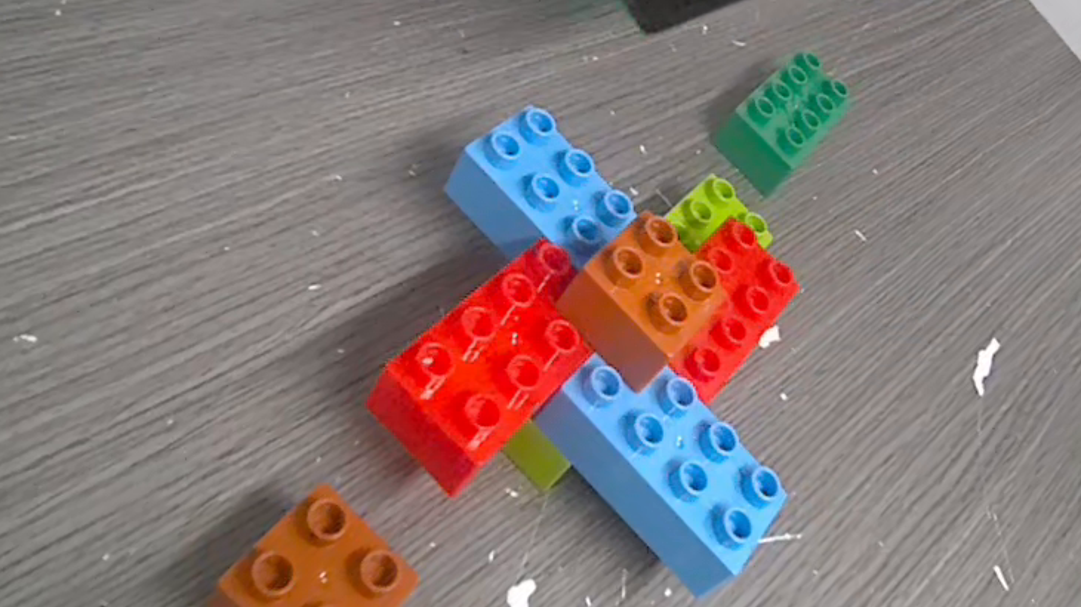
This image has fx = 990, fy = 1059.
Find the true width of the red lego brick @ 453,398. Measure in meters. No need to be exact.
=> 0.03m
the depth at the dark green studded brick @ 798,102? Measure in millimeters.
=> 410mm
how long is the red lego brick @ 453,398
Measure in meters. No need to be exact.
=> 0.05m
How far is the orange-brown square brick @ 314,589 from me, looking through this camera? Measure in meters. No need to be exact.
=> 0.22m
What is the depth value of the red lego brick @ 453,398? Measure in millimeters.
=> 244mm
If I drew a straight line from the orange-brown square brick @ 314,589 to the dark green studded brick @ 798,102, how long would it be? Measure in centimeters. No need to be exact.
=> 27cm
